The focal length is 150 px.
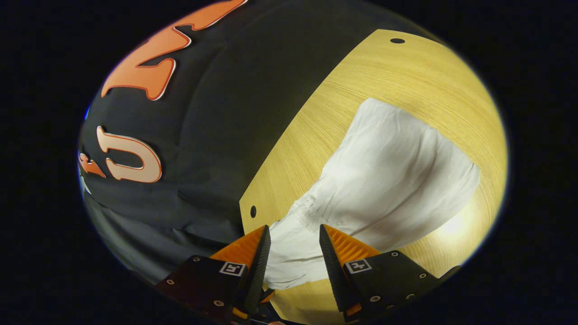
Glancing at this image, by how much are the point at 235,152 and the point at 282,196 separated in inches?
8.86

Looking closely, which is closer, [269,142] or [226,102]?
[226,102]

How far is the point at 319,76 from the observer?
13.63 inches

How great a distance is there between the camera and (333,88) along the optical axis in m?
0.31

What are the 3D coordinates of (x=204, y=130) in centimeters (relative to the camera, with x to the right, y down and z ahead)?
(-23.2, -10.9, 33.0)

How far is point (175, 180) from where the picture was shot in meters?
0.46

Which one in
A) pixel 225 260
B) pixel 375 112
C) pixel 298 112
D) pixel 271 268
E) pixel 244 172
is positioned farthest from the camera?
pixel 244 172

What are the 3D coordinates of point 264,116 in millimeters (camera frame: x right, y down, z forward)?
(-73, -162, 385)

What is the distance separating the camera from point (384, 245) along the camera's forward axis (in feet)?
0.43

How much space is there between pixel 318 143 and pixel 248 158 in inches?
10.91

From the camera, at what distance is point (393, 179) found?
0.15 metres

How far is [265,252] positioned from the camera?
0.10m

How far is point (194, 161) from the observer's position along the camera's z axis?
0.39m

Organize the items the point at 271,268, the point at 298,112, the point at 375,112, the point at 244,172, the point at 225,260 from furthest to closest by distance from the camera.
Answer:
the point at 244,172 → the point at 298,112 → the point at 271,268 → the point at 375,112 → the point at 225,260

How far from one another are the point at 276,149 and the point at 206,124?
23.6 cm

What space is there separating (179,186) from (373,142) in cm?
68.6

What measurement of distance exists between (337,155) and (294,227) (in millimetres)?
181

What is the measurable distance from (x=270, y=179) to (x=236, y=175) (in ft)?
0.57

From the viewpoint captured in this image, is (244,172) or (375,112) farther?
(244,172)

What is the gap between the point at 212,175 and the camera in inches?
18.88

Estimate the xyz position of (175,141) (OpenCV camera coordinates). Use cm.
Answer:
(-31.9, -7.9, 30.4)

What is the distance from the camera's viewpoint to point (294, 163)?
353mm
